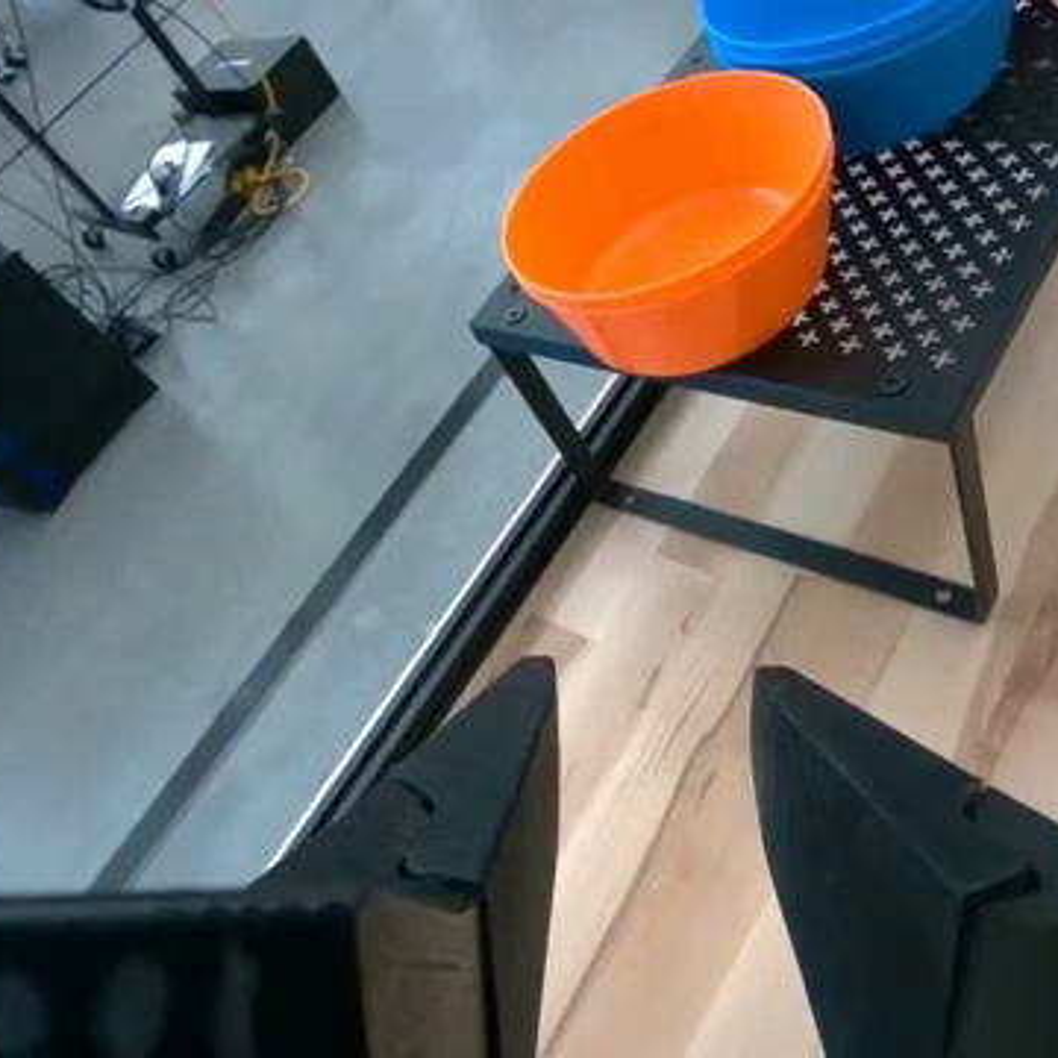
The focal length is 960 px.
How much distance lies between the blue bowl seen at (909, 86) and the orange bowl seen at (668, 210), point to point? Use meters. Looks like 0.098 m.
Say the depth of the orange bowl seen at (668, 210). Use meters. Approximately 0.381 m.
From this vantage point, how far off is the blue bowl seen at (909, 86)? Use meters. 0.340 m.
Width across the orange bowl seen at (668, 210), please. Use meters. Something like 0.114 m.
